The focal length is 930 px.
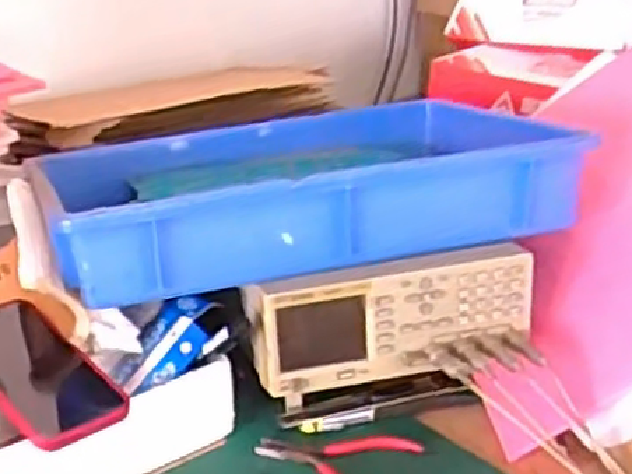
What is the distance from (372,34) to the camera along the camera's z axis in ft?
4.916

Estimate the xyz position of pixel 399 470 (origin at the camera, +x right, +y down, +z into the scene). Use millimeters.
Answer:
(60, 174, 691)

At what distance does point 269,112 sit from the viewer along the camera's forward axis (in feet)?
3.745

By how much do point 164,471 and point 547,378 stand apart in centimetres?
29.1

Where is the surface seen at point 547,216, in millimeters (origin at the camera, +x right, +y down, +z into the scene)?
(174, -12, 767)

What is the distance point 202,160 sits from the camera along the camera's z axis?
89.6cm

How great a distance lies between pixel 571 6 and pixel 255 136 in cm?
41.2

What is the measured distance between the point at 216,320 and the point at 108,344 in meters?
0.087

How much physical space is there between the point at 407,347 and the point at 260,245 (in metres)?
0.141

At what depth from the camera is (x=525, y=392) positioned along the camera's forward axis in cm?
69.0

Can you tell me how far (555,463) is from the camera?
0.659 metres

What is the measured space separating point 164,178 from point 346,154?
0.568ft

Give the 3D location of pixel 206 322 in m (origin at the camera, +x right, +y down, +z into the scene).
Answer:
(-0.086, 0.067, 0.714)

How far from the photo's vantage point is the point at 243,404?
0.745 m

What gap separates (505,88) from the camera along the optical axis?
1083 millimetres

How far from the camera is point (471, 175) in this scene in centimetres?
71.0

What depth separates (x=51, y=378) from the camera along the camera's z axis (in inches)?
28.48
